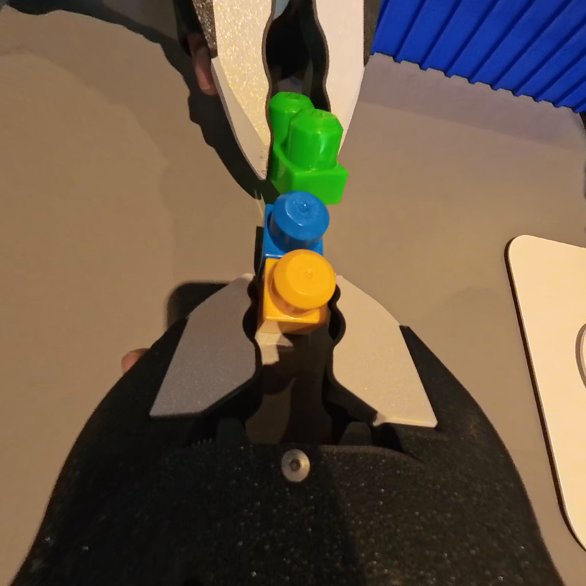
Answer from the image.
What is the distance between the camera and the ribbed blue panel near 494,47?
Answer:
Approx. 9.9 inches
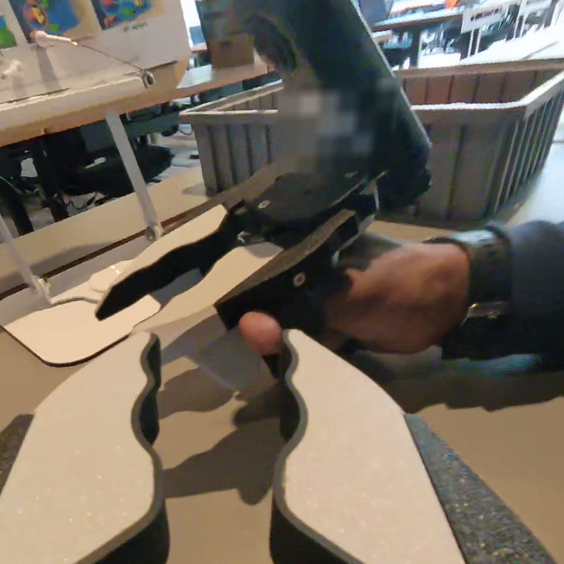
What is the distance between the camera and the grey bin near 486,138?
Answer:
Approx. 17.6 inches
